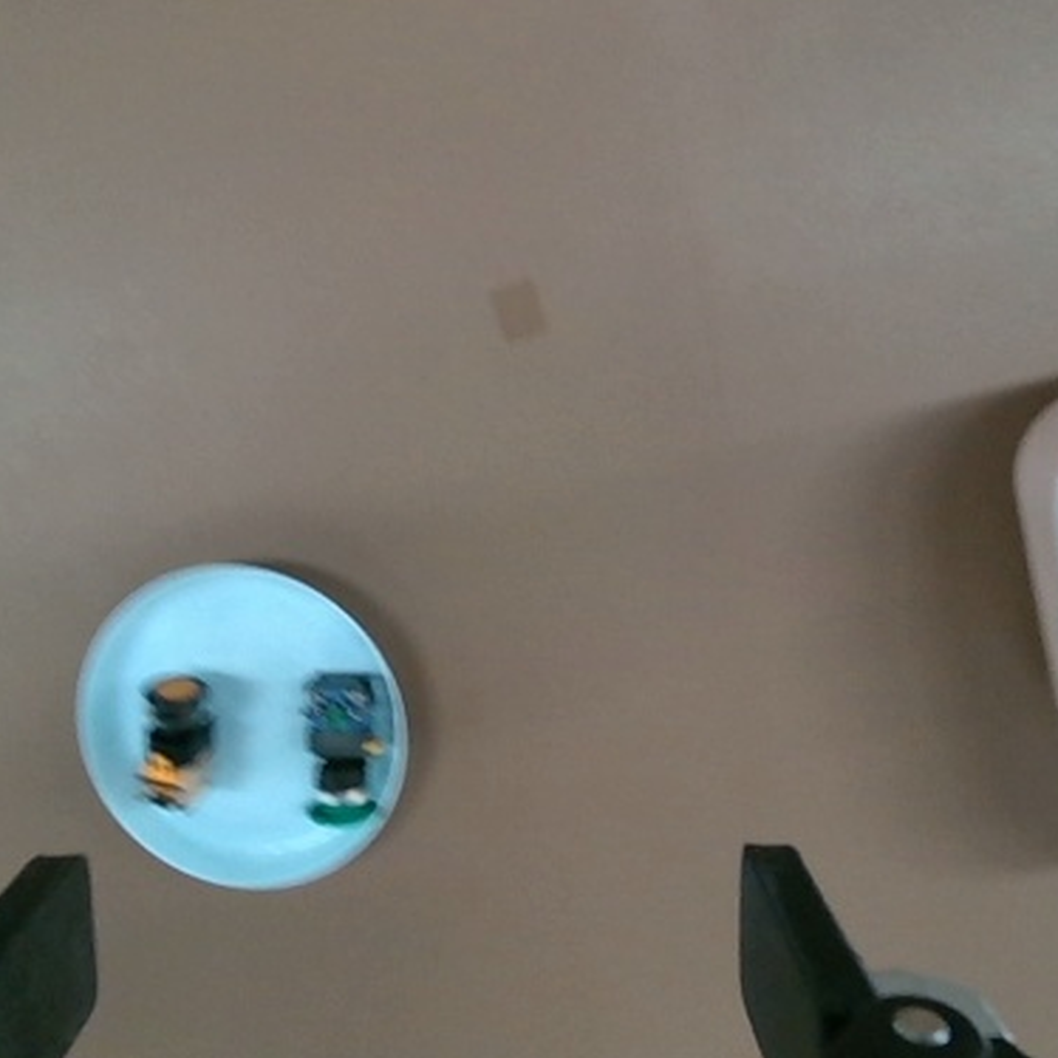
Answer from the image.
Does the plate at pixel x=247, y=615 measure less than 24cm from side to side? Yes
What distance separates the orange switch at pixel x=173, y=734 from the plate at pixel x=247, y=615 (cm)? Approximately 7.3cm
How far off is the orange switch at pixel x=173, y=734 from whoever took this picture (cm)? Approximately 58.6cm
